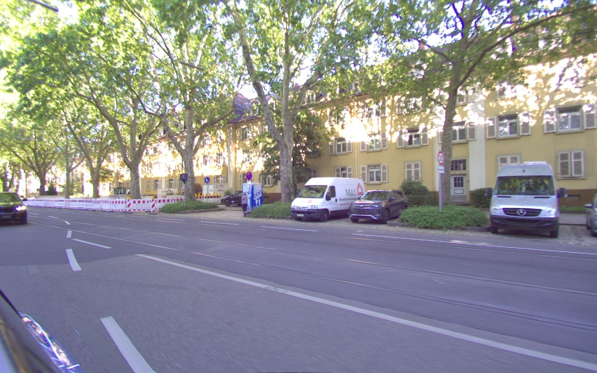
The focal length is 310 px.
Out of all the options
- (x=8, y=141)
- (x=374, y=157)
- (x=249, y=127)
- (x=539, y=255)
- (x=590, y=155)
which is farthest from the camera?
(x=8, y=141)

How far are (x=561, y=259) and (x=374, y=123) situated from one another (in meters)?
22.9

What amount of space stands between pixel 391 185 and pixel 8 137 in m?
56.5

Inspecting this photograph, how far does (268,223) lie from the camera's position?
17145 mm

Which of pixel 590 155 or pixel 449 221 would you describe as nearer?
pixel 449 221

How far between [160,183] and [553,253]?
51916mm

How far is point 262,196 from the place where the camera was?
24450 millimetres

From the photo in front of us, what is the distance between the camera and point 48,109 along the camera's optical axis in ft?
96.3

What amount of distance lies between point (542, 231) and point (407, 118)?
60.0ft

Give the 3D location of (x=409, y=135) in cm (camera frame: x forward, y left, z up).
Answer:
(2676, -997, 422)

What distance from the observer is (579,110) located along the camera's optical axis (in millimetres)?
20268

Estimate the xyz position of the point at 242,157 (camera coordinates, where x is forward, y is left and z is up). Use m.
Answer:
(39.57, 6.58, 3.46)

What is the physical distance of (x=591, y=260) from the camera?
21.7 feet

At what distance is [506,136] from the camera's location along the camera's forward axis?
22420 mm

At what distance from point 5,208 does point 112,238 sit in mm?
9516

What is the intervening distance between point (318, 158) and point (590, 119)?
19137 mm

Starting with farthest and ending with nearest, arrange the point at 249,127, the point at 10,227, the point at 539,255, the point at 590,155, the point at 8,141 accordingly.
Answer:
the point at 8,141 > the point at 249,127 > the point at 590,155 > the point at 10,227 > the point at 539,255

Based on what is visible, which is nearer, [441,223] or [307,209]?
[441,223]

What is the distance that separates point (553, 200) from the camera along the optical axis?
1015 cm

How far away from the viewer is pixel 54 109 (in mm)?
33914

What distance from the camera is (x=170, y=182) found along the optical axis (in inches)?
1957

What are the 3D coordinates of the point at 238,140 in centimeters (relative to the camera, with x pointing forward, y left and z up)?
(4012, 718, 559)
